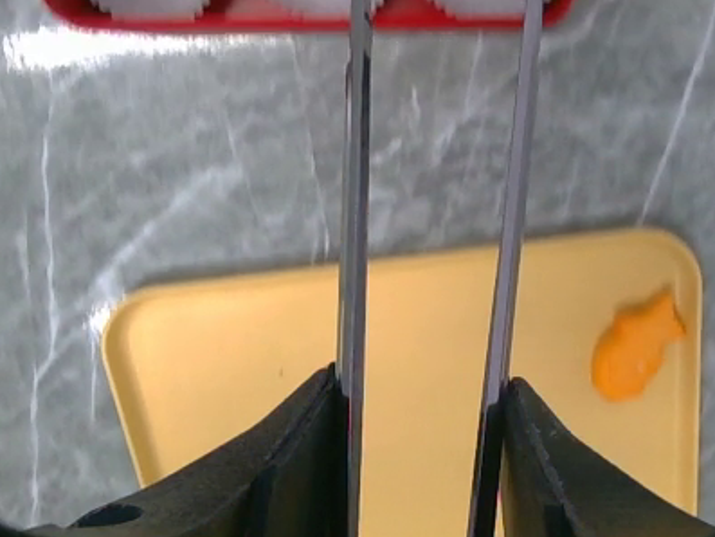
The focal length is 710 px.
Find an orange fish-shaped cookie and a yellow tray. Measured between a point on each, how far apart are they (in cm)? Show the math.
Orange fish-shaped cookie: pixel (629, 350), depth ≈ 36.7 cm
Yellow tray: pixel (206, 355), depth ≈ 36.7 cm
Gap across the image ≈ 22.0 cm
Depth gap = 36.7 - 36.7 = 0.0 cm
Straight-line distance = √(gap across the image² + depth gap²) = √(22.0² + 0.0²) = 22.0 cm
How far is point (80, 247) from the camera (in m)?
0.346
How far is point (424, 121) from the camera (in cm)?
33.9
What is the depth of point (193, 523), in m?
0.070
